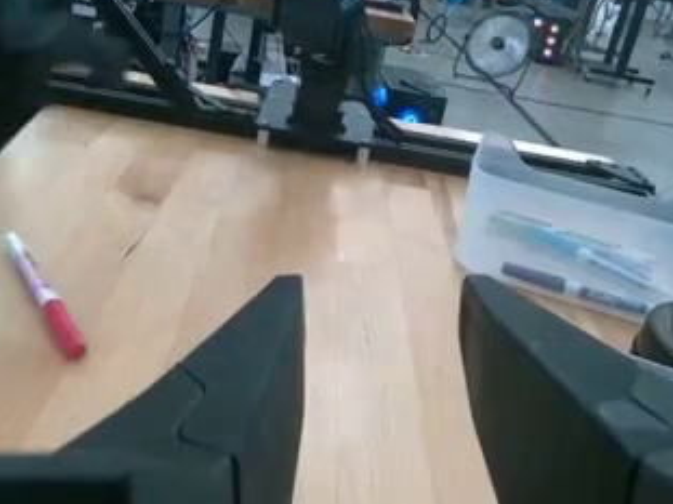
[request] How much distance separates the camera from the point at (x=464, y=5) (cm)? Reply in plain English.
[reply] The depth of the point at (x=464, y=5) is 378.9 centimeters.
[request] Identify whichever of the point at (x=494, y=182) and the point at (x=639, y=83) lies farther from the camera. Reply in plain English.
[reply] In this photo, of the point at (x=494, y=182) and the point at (x=639, y=83), the more distant one is the point at (x=639, y=83).
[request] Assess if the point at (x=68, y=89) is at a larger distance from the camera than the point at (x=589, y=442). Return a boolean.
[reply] True
